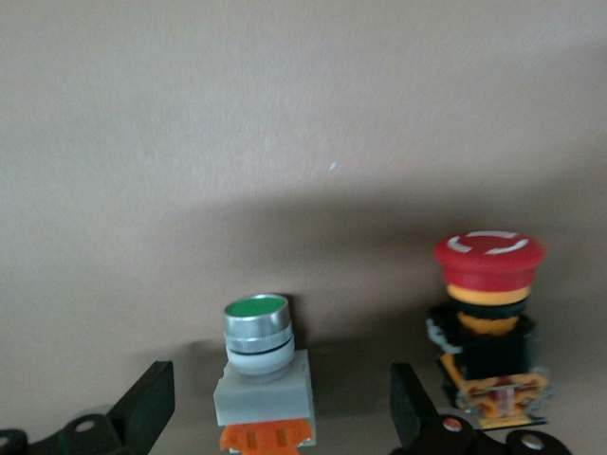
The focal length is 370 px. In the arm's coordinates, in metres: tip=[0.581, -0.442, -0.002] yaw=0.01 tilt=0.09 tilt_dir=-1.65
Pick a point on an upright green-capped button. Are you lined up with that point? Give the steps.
Upright green-capped button: at (256, 365)
Where the gripper would land: (283, 370)
Gap right in the image ≈ -0.009 m
Gap up in the image ≈ 0.012 m
Image right, in the arm's axes = (cos(yaw), sin(yaw)) = (cos(0.01), sin(0.01)) = (1.000, 0.010)
Image up, in the arm's axes = (-sin(yaw), cos(yaw)) = (-0.010, 1.000)
Move = gap right × image right + gap up × image up = -0.009 × (1.000, 0.010) + 0.012 × (-0.010, 1.000) = (-0.009, 0.012) m
New position = tip + move = (0.581, -0.442) + (-0.009, 0.012) = (0.572, -0.430) m
Distance to move = √((-0.009)² + 0.012²) = 0.015 m
Lined up (within 0.02 m)? 0.015 < 0.02, so yes
